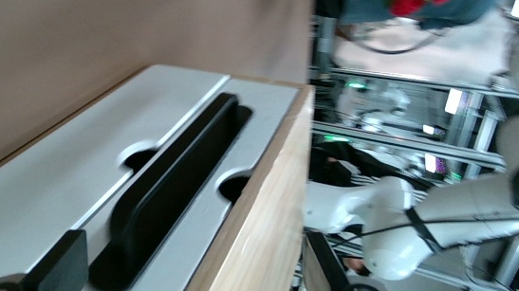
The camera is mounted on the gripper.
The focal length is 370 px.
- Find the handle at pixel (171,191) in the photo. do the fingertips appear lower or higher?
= lower
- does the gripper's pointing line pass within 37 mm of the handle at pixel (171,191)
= yes
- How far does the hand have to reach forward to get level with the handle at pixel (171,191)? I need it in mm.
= 66
